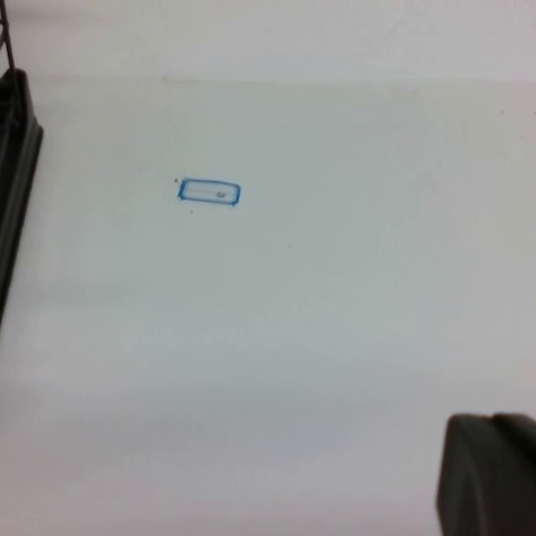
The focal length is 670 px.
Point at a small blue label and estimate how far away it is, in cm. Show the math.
Pixel: (209, 192)
Edges: (178, 187), (240, 195)
Size in pixels = sqrt((240 - 178)^2 + (195 - 187)^2) = 63 px
Physical size: about 3.9 cm
Distance from the camera = focal length * physical size / size in pixels = 670 * 3.9 / 63 = 41.5 cm
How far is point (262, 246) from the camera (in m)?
0.383
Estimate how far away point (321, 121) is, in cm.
48.6
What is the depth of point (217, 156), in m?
0.446
